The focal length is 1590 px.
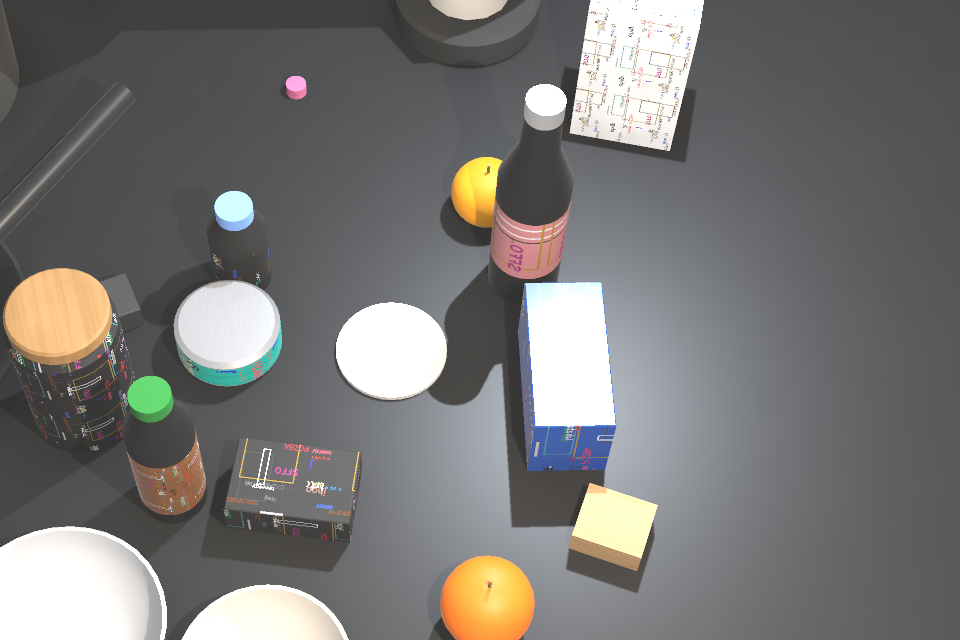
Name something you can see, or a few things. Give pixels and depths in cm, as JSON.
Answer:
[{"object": "jar", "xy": [69, 357], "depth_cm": 112.9}, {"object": "box", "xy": [635, 69], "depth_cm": 135.3}]

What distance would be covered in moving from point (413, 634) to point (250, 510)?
153 mm

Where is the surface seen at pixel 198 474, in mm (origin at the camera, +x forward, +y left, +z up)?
(1185, 210, -115)

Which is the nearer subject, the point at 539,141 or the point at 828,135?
the point at 539,141

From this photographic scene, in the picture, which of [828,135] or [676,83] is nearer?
[676,83]

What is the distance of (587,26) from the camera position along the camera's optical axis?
1321mm

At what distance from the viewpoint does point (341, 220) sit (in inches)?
54.20

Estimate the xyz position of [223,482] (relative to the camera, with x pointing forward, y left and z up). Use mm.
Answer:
(1238, 200, -127)

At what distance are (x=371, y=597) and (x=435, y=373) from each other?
0.652 feet

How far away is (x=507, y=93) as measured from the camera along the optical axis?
146.2 cm

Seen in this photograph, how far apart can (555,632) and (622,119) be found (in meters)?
0.47

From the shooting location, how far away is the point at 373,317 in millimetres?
1321

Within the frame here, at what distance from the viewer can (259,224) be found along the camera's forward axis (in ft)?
4.19

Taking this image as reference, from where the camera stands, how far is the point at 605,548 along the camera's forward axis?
3.944 feet

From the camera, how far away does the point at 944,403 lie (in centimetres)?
130.9

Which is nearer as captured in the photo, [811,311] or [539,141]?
[539,141]

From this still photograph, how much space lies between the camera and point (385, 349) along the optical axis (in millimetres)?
1305

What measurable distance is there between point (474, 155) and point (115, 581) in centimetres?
49.7
